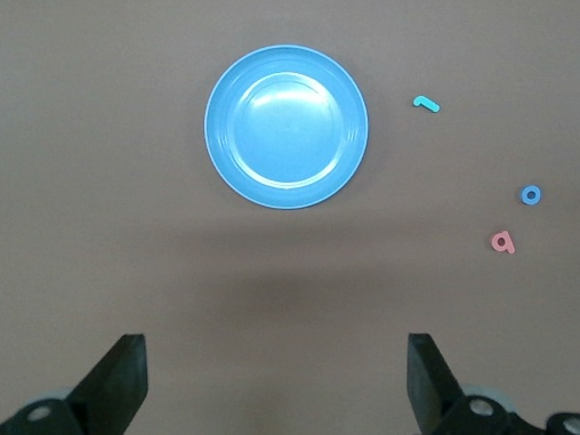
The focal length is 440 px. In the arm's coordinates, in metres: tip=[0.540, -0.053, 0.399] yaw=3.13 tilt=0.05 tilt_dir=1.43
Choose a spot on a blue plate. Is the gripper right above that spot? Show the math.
Blue plate: at (286, 130)
Going straight down, the gripper lands at: (300, 181)
Gap right in the image ≈ -0.016 m
Gap up in the image ≈ 0.065 m
Image right, in the arm's axes = (cos(yaw), sin(yaw)) = (cos(3.13), sin(3.13)) = (-1.000, 0.012)
Image up, in the arm's axes = (-sin(yaw), cos(yaw)) = (-0.012, -1.000)
Move = gap right * image right + gap up * image up = -0.016 * (-1.000, 0.012) + 0.065 * (-0.012, -1.000) = (0.015, -0.065) m
Goal = tip + move = (0.540, -0.053) + (0.015, -0.065) = (0.555, -0.118) m
Distance to move = sqrt(0.015^2 + (-0.065)^2) = 0.067 m
Lined up (within 0.02 m)? 0.067 >= 0.02, so no
